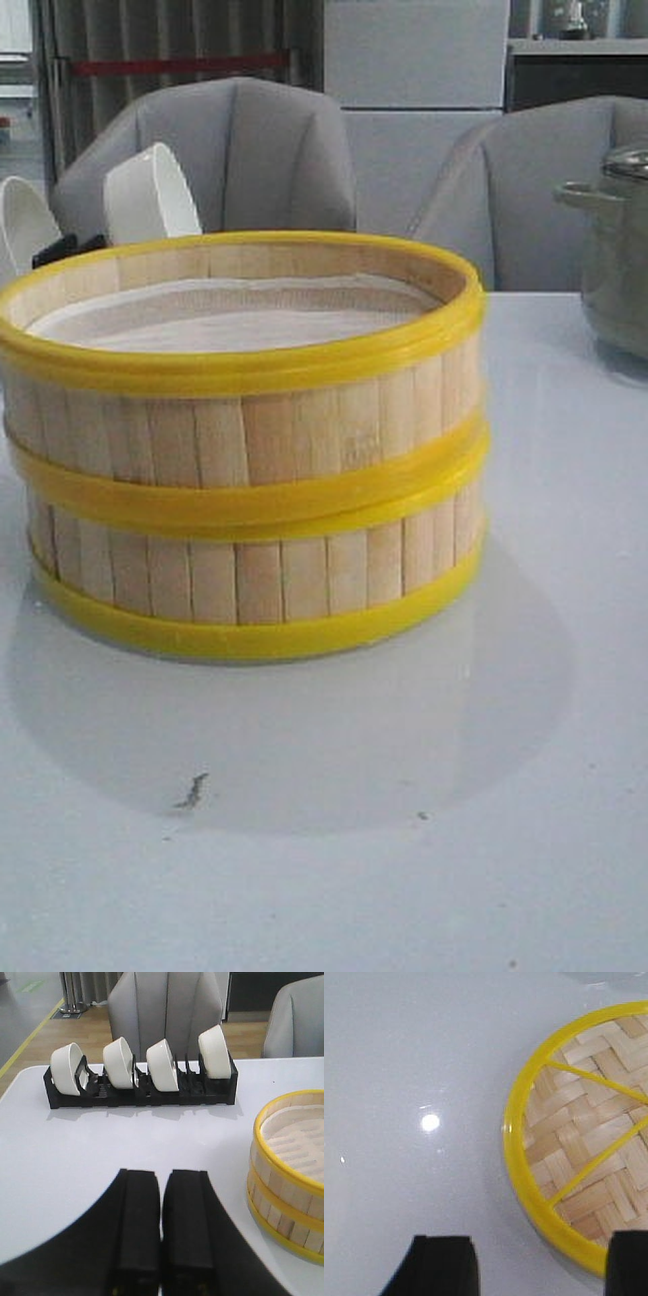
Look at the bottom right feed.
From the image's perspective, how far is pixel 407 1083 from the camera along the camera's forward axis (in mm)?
435

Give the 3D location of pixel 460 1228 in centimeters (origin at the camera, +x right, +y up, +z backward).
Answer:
(-1.7, -6.6, -37.1)

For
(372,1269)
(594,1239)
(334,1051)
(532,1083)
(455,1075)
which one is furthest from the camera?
(334,1051)

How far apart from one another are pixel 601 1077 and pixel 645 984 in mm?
129

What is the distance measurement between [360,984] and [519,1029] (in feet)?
0.517

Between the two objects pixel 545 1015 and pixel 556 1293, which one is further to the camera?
pixel 545 1015

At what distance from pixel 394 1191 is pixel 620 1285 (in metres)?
0.310

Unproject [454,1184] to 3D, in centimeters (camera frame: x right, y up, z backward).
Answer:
(-2.3, -3.6, -38.7)

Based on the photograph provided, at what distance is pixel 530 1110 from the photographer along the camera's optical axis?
381 mm

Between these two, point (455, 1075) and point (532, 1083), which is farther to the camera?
point (455, 1075)

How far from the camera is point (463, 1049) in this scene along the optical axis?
0.443 metres

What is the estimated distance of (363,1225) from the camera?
1.255 ft

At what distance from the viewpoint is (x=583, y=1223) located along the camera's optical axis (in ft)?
1.101

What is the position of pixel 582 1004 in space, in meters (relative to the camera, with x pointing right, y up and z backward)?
(0.082, 0.111, -0.447)

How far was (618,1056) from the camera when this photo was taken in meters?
0.380

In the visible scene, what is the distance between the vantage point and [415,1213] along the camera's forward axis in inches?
14.98

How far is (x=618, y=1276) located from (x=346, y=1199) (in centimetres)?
32.2

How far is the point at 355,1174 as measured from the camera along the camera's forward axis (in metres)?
0.403

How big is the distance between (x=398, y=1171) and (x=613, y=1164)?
0.521ft

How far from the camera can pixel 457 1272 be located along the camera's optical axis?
0.097 metres

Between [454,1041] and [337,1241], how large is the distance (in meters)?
0.184

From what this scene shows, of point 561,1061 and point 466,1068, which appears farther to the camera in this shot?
point 466,1068

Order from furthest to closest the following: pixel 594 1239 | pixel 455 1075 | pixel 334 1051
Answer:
pixel 334 1051 → pixel 455 1075 → pixel 594 1239
